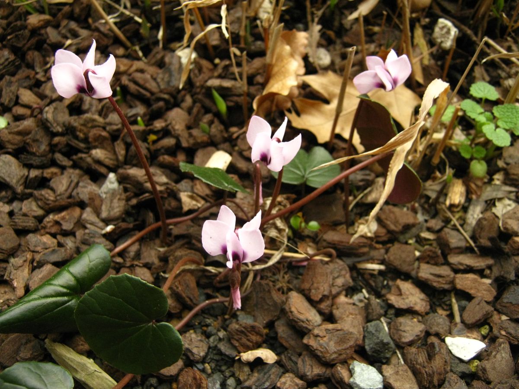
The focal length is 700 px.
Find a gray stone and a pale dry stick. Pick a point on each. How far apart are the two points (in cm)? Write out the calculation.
Gray stone: at (378, 341), depth ≈ 31.8 cm
Pale dry stick: at (341, 94), depth ≈ 34.6 cm
Gap across the image ≈ 11.8 cm
Depth gap = 34.6 - 31.8 = 2.8 cm
Distance = √(gap across the image² + depth gap²) = √(11.8² + 2.8²) = 12.1 cm
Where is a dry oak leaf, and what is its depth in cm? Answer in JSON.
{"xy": [326, 111], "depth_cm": 38.7}
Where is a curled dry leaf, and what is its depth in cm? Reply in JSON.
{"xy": [399, 145], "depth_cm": 30.2}
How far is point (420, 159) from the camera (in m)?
0.37
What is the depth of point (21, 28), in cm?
39.4
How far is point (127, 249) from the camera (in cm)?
34.3
